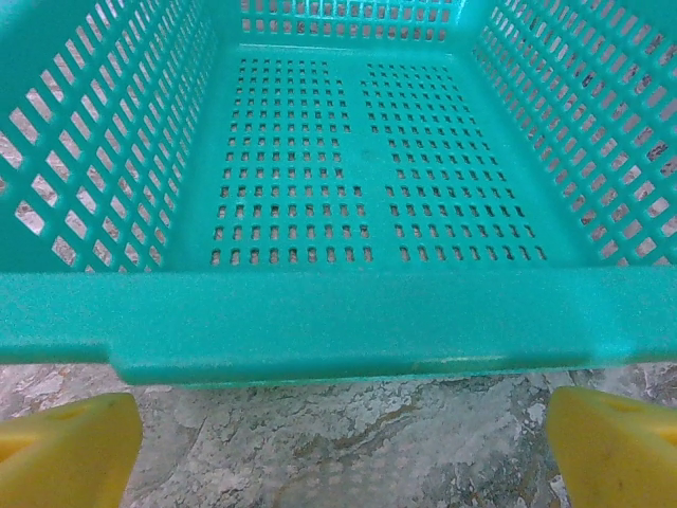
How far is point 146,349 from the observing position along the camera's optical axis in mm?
53

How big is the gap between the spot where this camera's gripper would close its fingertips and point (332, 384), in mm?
67

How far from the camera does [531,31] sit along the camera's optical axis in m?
0.264

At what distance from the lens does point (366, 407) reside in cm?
15.4

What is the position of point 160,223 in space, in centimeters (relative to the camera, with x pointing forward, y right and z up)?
(18.0, -7.9, 1.3)

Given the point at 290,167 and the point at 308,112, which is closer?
the point at 290,167

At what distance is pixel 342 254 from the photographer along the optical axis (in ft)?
0.652

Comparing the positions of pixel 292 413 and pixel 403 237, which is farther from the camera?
pixel 403 237

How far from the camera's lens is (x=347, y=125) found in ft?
0.897

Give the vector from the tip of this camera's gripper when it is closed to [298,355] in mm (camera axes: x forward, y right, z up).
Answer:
(-38, -7, 22)

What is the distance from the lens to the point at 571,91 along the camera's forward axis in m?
0.226

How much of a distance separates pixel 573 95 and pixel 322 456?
0.225 m

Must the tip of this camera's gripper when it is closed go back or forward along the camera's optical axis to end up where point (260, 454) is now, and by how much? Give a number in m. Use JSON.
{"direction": "forward", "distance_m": 0.047}

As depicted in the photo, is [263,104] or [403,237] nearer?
[403,237]

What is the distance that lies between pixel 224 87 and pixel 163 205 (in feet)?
0.450

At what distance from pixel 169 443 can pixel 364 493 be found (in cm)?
6.8

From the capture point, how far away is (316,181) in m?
0.232

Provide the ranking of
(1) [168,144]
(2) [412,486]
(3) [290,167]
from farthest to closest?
(3) [290,167] → (1) [168,144] → (2) [412,486]

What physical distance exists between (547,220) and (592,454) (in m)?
0.170

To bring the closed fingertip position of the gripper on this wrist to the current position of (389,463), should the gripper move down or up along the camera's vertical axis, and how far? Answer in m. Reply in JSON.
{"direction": "down", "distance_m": 0.037}

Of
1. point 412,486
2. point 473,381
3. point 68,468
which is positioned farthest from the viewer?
point 473,381

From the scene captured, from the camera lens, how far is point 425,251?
20.6 cm

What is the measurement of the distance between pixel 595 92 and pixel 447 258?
116 mm

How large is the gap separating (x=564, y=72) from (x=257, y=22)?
0.223 m

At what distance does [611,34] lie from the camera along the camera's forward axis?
203 mm

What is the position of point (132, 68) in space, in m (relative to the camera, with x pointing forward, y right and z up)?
(0.172, -0.087, 0.078)

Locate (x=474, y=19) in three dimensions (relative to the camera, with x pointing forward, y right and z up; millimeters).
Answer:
(323, 106, 186)
